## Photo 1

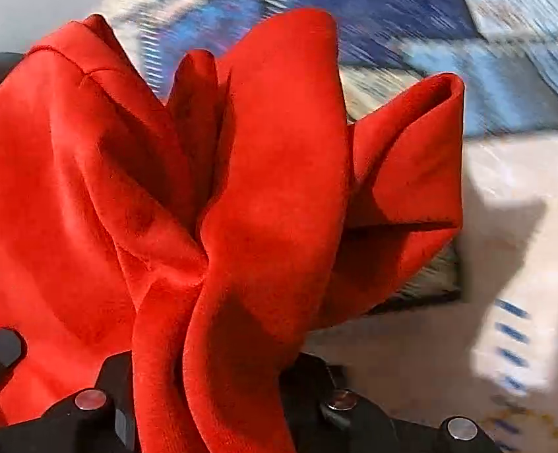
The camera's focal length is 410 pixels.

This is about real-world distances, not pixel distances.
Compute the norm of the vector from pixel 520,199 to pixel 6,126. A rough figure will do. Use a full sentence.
Taking depth into account, pixel 520,199 and pixel 6,126 are 0.21 meters apart.
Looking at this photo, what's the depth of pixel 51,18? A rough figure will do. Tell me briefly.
The distance from the camera to pixel 51,18 is 1.20 meters.
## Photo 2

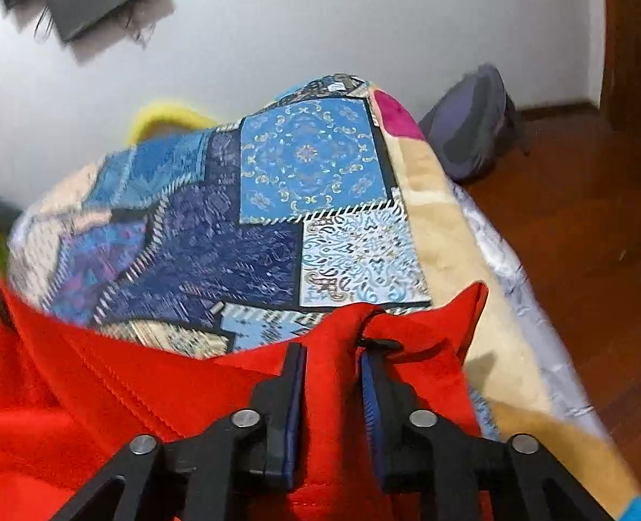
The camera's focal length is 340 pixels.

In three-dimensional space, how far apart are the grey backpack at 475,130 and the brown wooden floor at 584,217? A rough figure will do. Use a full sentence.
The 3D distance between the grey backpack at 475,130 and the brown wooden floor at 584,217 comes to 0.50 meters.
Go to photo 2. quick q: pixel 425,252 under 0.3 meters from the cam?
No.
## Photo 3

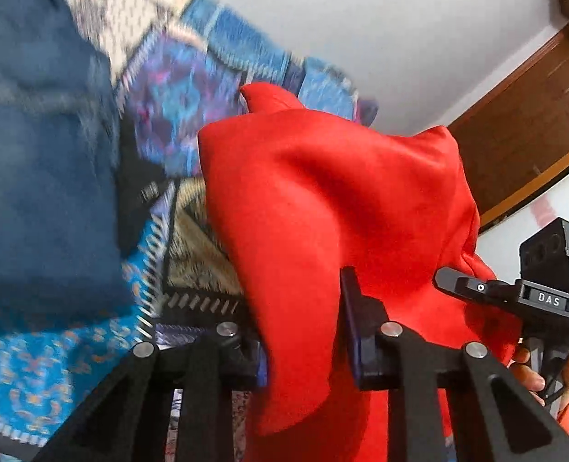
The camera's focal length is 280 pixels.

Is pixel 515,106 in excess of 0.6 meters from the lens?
Yes.
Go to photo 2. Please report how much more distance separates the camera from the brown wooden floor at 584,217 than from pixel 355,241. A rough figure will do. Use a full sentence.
The depth offset of the brown wooden floor at 584,217 relative to pixel 355,241 is 0.50 meters.
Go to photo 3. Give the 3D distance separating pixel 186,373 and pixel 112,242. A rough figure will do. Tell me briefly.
The distance from pixel 186,373 to pixel 112,242 is 0.13 meters.
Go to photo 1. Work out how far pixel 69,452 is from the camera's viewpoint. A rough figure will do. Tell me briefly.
The depth at pixel 69,452 is 0.06 meters.
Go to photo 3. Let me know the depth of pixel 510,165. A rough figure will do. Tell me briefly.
The depth at pixel 510,165 is 1.38 meters.
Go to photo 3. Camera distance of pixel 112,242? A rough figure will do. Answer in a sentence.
The distance from the camera to pixel 112,242 comes out to 0.15 meters.
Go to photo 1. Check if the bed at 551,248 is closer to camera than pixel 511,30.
Yes.
